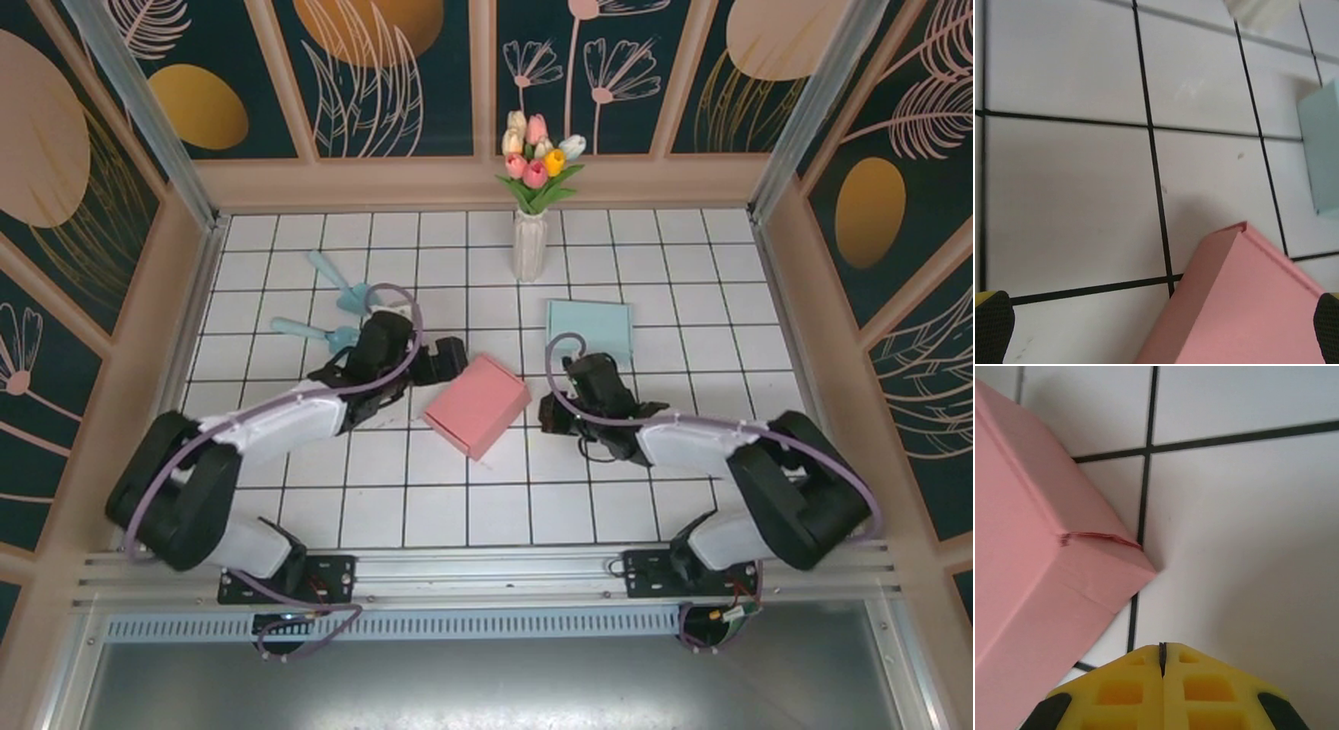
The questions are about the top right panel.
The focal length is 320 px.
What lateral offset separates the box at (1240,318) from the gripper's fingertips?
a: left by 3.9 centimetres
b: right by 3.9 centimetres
b

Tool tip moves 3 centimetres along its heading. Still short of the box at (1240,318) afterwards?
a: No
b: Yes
b

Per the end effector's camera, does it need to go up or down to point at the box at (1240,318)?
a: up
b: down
b

